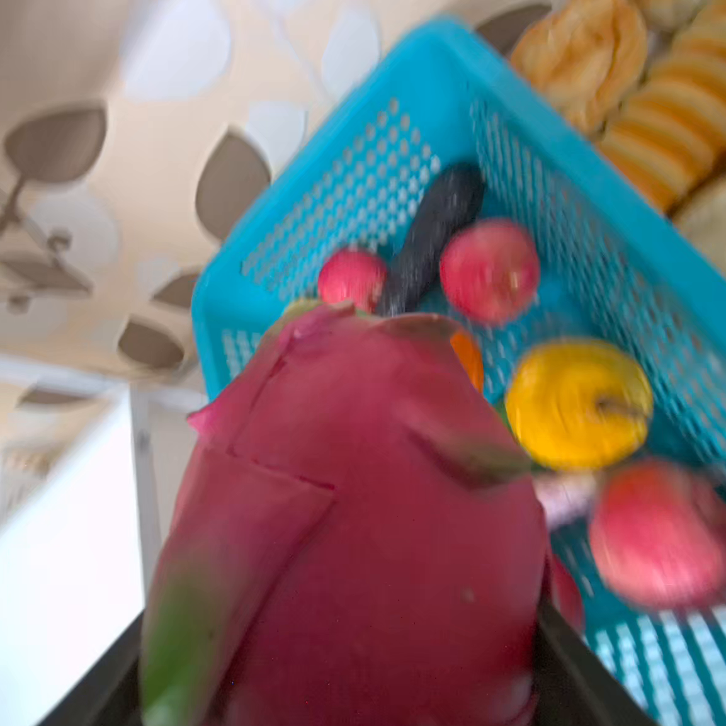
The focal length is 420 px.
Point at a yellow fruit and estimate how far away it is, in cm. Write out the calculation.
Position in the image: (578, 395)
Opposite edges: (579, 339), (579, 469)
Apparent span = 469 - 339 = 130 px
Actual span ≈ 6.2 cm
Distance from the camera = focal length * actual span / apparent span = 420 * 6.2 / 130 = 20.0 cm
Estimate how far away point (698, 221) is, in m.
0.21
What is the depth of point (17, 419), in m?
0.54
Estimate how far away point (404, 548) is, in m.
0.06
